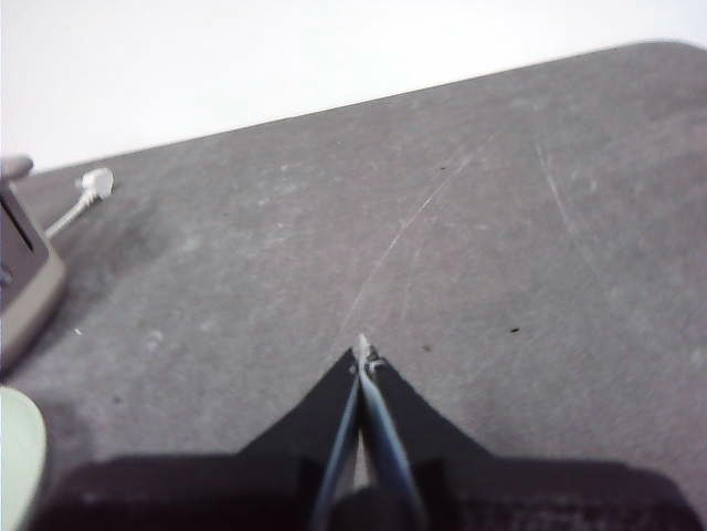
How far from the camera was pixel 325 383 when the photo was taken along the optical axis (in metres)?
0.10

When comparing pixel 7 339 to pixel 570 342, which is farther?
pixel 7 339

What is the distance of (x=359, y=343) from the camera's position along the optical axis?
12.21 inches

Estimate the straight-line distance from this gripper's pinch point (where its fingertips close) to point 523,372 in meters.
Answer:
0.17

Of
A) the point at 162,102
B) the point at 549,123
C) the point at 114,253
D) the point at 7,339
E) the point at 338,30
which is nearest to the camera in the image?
the point at 7,339

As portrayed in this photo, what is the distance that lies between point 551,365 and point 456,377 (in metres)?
0.05

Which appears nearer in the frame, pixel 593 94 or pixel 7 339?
pixel 7 339

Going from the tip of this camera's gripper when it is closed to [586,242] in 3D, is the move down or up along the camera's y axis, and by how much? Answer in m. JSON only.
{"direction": "up", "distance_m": 0.041}

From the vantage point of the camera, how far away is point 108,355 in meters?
0.36

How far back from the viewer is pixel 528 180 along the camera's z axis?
441 millimetres

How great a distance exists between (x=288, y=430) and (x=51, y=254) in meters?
0.41

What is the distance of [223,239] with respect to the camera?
0.47 meters

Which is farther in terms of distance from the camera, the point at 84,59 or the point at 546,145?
the point at 84,59

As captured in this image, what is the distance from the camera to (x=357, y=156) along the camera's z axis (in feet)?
1.86

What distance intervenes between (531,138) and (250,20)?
41.7 cm

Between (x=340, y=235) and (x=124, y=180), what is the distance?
0.38 m

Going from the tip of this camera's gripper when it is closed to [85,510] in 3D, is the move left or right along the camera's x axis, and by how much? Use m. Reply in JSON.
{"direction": "left", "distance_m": 0.029}

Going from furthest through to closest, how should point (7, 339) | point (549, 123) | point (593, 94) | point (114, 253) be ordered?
point (593, 94)
point (549, 123)
point (114, 253)
point (7, 339)

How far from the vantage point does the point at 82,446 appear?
291 mm

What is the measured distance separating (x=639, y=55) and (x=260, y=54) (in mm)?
513

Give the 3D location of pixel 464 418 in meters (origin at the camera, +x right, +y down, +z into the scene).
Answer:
(0.052, 0.079, 0.254)

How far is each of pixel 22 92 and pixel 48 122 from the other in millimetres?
50

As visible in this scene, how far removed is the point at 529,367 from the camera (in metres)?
0.27

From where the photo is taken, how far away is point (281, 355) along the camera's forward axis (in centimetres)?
32.1

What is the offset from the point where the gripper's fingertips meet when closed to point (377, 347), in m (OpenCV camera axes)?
(0.009, 0.026, 0.174)

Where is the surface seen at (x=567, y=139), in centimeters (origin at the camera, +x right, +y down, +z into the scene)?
(20.1, -12.2, 49.2)

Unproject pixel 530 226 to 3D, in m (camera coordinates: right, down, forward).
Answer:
(0.129, -0.029, 0.383)
